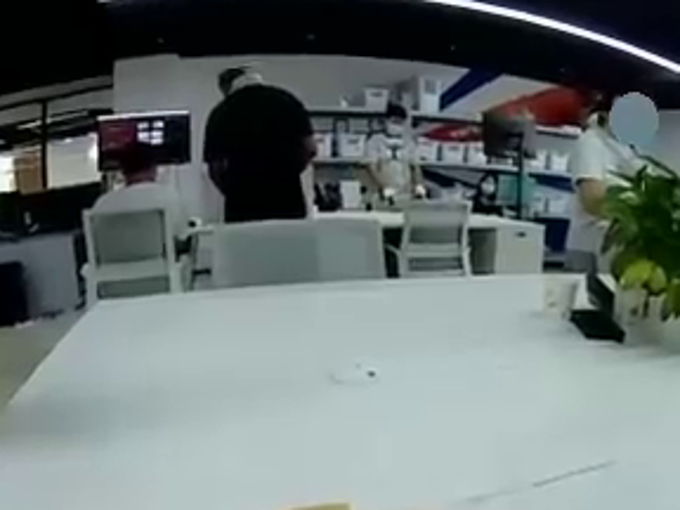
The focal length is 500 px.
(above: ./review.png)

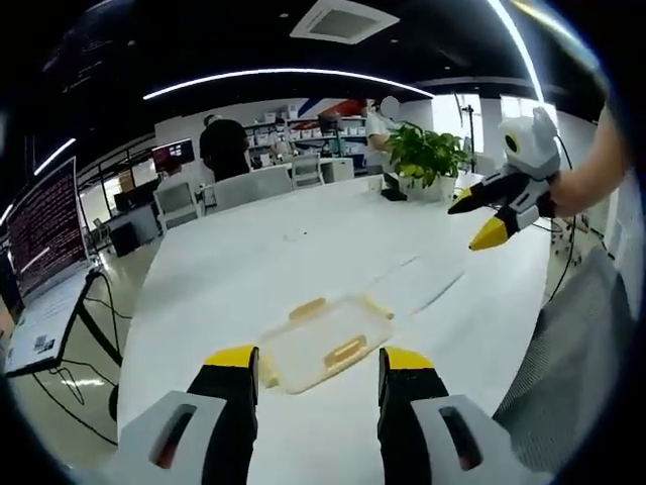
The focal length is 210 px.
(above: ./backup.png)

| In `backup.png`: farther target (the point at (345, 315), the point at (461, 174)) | point at (461, 174) |
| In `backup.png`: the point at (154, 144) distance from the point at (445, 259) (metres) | 6.20 |
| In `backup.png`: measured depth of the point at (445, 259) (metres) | 0.41 |
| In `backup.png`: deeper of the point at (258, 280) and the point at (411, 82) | point at (411, 82) |
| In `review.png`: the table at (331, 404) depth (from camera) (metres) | 0.56 |
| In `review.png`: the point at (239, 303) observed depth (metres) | 1.05 |
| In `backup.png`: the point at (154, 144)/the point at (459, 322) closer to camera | point at (459, 322) |
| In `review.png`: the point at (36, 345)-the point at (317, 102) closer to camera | point at (36, 345) |
